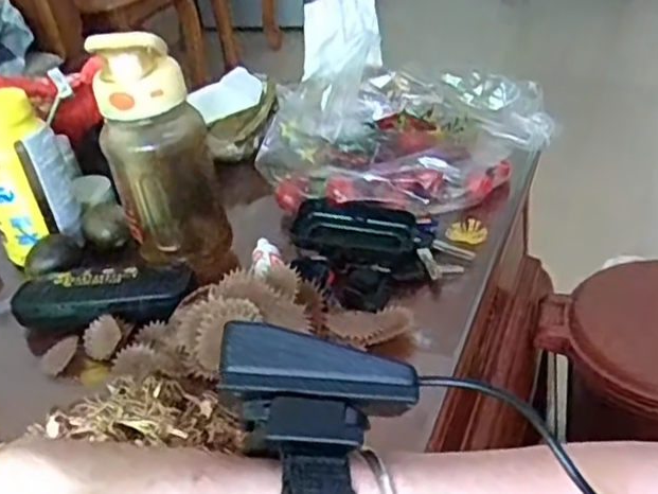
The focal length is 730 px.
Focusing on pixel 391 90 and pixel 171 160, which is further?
pixel 391 90

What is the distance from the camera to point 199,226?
0.679 m

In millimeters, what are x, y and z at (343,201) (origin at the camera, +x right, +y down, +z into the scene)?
(14, -42, 678)

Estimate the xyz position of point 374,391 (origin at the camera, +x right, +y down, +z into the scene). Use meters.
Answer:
(0.016, 0.050, 0.251)

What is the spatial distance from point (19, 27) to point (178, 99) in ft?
4.111

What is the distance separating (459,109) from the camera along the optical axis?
2.451 feet

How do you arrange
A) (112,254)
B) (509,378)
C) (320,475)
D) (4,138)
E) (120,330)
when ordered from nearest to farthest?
1. (320,475)
2. (120,330)
3. (4,138)
4. (112,254)
5. (509,378)

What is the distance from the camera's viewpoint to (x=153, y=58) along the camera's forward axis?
0.584 m

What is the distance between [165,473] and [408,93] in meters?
0.603

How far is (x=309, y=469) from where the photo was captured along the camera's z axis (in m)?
0.240

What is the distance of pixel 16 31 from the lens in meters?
1.643

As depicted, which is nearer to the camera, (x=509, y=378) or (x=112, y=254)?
(x=112, y=254)

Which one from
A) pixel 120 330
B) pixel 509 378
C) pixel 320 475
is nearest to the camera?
pixel 320 475

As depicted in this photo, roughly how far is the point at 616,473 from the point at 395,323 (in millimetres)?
287

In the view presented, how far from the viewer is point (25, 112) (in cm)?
65.9

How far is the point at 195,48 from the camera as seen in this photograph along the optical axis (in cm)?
264.1

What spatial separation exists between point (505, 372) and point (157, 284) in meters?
0.404

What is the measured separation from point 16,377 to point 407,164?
0.483 meters

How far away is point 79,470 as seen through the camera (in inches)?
9.26

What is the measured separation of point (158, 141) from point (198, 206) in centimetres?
7.2

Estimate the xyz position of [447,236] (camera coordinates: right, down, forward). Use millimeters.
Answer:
(110, -9, 669)

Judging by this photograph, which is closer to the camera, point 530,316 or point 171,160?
point 171,160

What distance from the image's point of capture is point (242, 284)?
1.860 ft
